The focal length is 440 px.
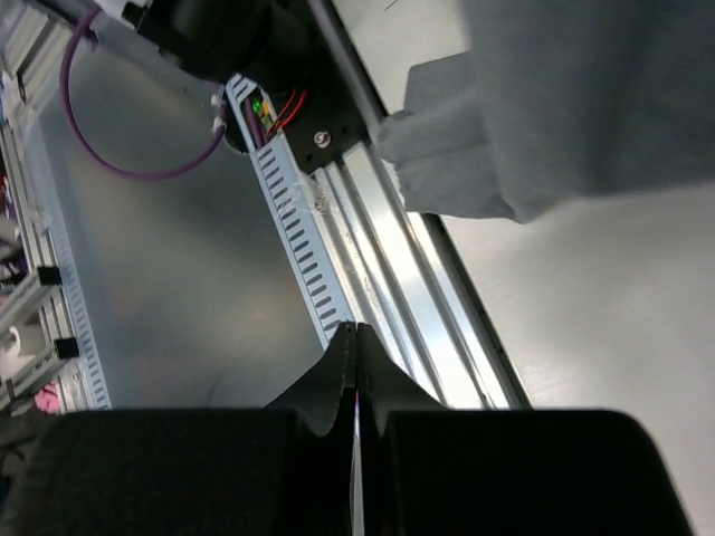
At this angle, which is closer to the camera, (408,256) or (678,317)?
(678,317)

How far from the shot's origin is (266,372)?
41.1cm

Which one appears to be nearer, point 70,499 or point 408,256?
point 70,499

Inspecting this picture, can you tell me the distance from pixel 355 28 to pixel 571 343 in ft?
0.98

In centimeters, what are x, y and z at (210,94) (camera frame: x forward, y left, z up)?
(45.0, 15.7, 18.5)

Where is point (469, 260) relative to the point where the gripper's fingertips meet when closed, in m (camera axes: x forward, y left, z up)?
(0.165, -0.079, 0.028)

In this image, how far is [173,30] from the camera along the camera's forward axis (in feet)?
0.86

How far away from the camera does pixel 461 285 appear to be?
32.3cm

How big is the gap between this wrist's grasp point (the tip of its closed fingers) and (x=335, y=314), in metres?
0.22

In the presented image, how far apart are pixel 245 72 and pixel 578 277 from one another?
0.931 feet

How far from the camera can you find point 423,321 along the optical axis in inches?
13.04

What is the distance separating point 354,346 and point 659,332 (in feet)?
0.75

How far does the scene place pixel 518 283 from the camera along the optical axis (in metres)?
0.30

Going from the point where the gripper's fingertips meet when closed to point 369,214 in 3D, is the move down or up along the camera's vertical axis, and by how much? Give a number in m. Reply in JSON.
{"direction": "up", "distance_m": 0.066}

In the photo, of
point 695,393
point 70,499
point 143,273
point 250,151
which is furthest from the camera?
point 143,273

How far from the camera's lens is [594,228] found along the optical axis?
27.4 cm

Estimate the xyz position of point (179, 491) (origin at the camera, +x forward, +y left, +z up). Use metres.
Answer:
(0.030, 0.013, -0.015)

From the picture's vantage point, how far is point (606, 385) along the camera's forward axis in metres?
0.27

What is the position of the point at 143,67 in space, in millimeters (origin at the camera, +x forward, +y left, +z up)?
(510, 257, 242)

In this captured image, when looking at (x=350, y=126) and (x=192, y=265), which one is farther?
(x=192, y=265)

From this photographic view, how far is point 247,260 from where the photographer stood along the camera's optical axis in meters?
0.42

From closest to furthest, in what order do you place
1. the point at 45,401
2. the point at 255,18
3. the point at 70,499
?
1. the point at 70,499
2. the point at 255,18
3. the point at 45,401

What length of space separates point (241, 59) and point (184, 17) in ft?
0.18

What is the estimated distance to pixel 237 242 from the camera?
1.412ft

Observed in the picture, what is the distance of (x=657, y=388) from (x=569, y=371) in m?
0.05

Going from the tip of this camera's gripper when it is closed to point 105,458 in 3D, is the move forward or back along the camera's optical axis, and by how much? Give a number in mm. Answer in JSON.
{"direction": "back", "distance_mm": 117}

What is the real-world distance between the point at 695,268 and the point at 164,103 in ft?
1.69
